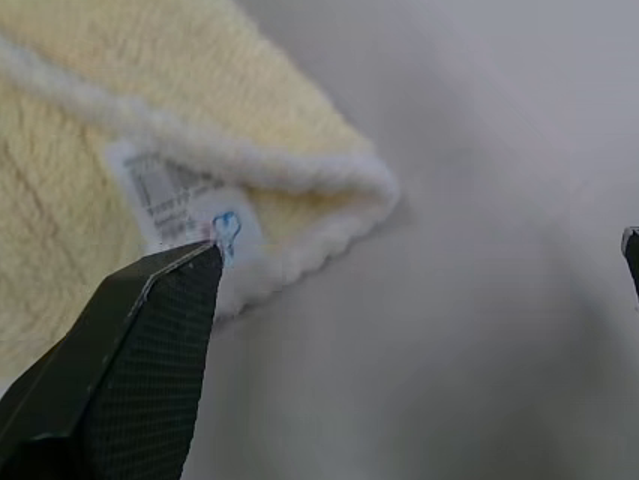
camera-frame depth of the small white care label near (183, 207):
0.123 m
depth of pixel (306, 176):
0.132 m
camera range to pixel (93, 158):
0.120 m
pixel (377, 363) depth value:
0.128 m
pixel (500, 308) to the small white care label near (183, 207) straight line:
0.074 m
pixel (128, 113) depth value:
0.124 m
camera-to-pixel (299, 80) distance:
0.139 m
